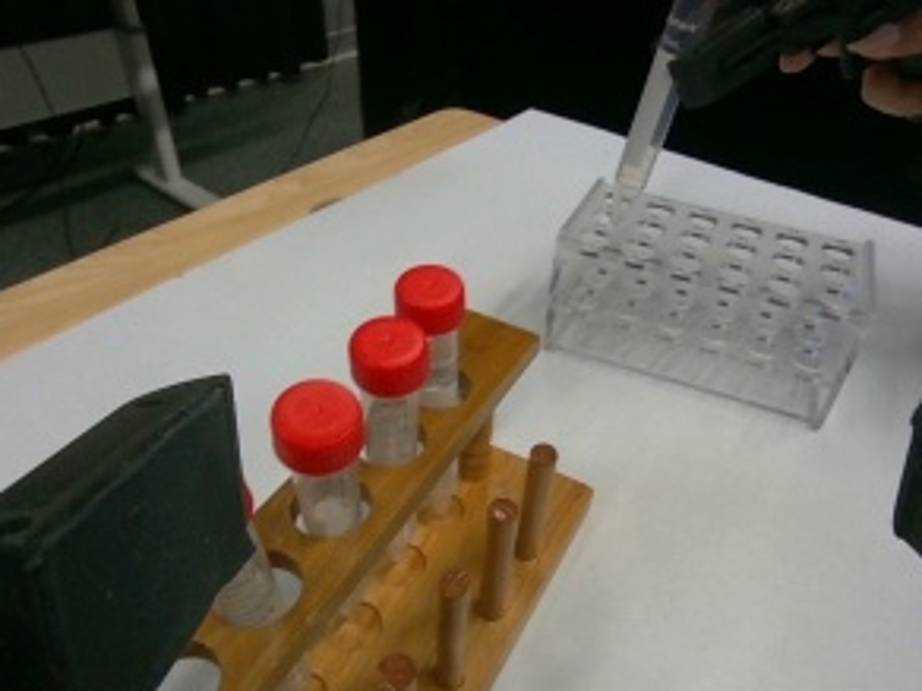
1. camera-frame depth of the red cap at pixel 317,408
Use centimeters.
15.8 cm.
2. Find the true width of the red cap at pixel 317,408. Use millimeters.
20 mm.
